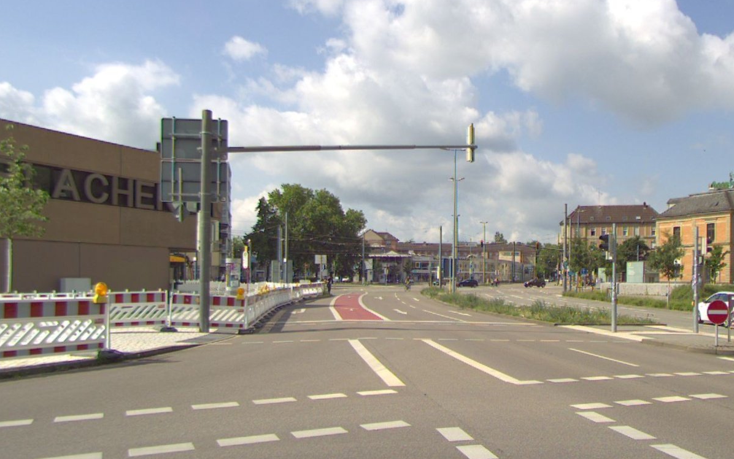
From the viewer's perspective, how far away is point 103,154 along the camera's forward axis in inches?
1182

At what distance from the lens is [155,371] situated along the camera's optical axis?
971 centimetres

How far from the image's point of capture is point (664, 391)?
25.5ft

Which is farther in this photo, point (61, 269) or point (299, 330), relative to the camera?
point (61, 269)

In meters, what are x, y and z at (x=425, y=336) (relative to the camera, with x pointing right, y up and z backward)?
(1.48, -2.58, -14.95)

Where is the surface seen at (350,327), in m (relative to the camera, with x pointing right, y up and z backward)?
(-0.46, -2.70, -17.20)

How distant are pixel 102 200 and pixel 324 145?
16.2 m

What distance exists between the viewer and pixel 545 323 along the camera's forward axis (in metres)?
21.2

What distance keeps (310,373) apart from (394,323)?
9909mm

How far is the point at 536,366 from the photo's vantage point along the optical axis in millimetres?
10067

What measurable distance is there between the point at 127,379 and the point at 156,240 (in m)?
24.5

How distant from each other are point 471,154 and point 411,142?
82.8 inches

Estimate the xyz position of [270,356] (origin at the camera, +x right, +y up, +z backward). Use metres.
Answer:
(-1.79, -2.30, -11.47)

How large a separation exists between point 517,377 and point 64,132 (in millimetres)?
25899

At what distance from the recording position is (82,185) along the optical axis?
29215mm

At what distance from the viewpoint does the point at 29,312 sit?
35.0 ft

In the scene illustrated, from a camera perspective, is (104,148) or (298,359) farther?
(104,148)

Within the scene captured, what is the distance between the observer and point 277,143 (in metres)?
18.5

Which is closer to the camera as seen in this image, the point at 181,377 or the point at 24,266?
the point at 181,377

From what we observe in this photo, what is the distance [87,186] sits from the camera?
29543 mm

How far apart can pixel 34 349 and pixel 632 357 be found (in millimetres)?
10989

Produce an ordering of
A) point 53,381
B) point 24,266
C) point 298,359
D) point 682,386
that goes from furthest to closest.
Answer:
point 24,266 → point 298,359 → point 53,381 → point 682,386

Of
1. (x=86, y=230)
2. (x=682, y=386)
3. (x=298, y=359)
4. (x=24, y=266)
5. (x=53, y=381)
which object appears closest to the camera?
(x=682, y=386)
